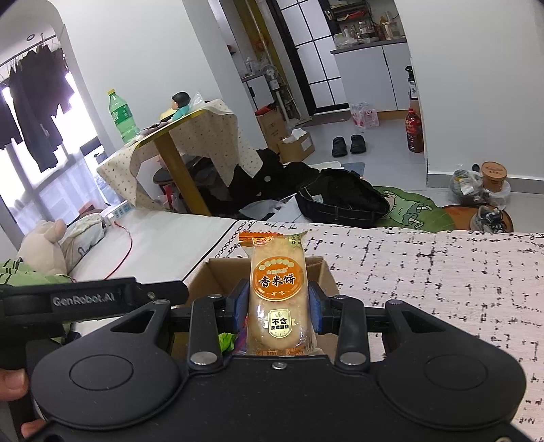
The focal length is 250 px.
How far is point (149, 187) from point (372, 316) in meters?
1.781

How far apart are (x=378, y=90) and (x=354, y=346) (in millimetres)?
2510

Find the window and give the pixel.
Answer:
[62,190]

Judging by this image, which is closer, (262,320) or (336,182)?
(262,320)

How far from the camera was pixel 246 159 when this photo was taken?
3.484ft

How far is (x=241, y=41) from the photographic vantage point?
2.498 metres

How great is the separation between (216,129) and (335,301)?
1.178 meters

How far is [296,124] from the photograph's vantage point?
2.927m

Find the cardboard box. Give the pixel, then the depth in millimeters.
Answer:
(203, 272), 304 millimeters

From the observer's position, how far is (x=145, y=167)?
1.560m

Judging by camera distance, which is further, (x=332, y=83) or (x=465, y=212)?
(x=332, y=83)

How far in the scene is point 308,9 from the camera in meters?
2.107

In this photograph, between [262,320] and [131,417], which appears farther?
[262,320]

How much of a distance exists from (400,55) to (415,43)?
1.223 metres

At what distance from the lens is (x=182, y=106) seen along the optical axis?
74.2cm

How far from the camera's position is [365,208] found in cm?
102.8

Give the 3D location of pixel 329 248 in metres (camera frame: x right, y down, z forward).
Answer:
(0.079, 0.038, 0.396)

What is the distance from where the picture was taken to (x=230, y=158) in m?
1.205

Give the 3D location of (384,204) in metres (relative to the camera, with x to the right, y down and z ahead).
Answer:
(0.467, -0.087, 1.067)
